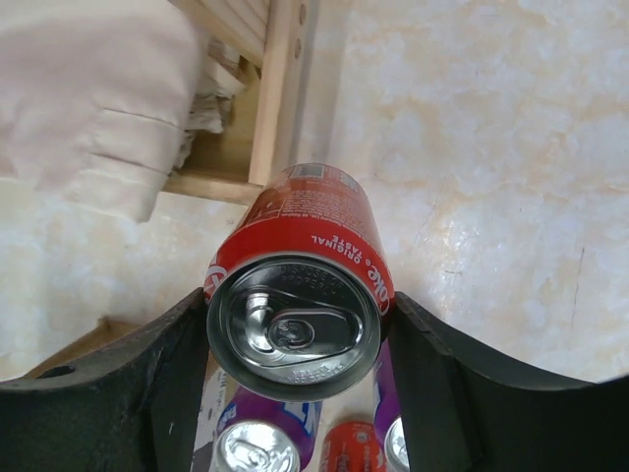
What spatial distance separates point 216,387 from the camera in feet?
1.08

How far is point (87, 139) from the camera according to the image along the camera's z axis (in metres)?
0.22

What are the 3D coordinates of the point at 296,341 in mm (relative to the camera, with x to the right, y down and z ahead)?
(-6, 31, 118)

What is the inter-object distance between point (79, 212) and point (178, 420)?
30.4 cm

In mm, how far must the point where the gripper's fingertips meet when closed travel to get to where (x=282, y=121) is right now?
145

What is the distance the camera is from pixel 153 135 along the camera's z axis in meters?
0.23

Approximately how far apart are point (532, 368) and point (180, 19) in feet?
0.82

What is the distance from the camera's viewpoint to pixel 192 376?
108mm

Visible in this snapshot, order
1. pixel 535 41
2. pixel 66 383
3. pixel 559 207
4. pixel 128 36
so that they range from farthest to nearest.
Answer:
1. pixel 559 207
2. pixel 535 41
3. pixel 128 36
4. pixel 66 383

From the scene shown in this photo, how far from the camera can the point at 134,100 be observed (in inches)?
8.88

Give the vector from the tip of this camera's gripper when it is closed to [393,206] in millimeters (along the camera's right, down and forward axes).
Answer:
(65, -46, 152)

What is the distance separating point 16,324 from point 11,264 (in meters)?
0.06

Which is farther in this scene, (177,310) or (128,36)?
(128,36)

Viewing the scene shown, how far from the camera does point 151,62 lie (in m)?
0.23

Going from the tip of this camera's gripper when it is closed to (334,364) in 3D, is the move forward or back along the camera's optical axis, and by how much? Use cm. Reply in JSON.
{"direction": "back", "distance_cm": 2.8}

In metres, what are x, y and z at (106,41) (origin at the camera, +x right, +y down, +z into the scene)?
(-0.124, -0.118, 0.227)

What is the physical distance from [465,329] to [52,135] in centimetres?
32.5

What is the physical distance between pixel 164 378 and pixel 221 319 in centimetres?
3.0

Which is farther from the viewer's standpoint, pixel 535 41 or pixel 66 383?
pixel 535 41

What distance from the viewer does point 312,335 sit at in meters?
0.12

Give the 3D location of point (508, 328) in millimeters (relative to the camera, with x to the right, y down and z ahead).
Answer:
(158, 73, 311)

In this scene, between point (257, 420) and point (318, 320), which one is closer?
point (318, 320)

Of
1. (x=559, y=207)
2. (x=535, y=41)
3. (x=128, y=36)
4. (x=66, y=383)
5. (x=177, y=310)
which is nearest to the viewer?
(x=66, y=383)

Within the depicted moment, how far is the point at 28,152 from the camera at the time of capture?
23.7 centimetres

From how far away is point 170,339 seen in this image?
0.310 ft

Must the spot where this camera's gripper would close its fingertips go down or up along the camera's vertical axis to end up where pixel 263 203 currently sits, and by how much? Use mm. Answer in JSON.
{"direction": "up", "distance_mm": 33}

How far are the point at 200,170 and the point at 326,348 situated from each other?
0.21m
